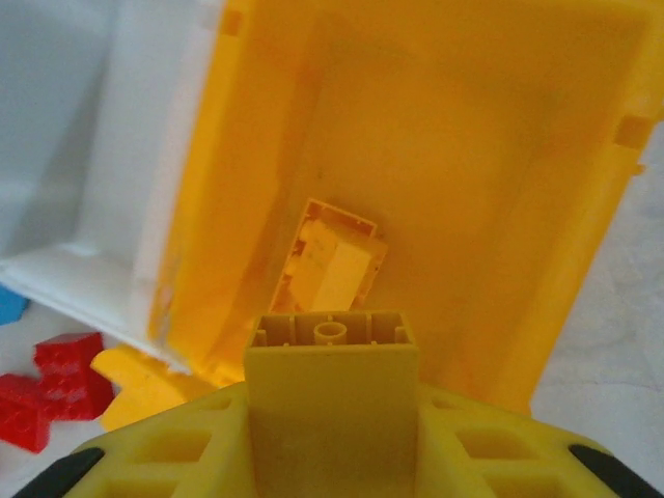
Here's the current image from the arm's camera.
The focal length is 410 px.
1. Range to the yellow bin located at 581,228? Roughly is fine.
10 cm
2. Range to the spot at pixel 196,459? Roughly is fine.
7 cm
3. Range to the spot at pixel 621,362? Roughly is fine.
18 cm
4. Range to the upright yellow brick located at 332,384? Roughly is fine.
7 cm
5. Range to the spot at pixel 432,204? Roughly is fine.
18 cm
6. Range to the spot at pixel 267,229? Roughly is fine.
19 cm
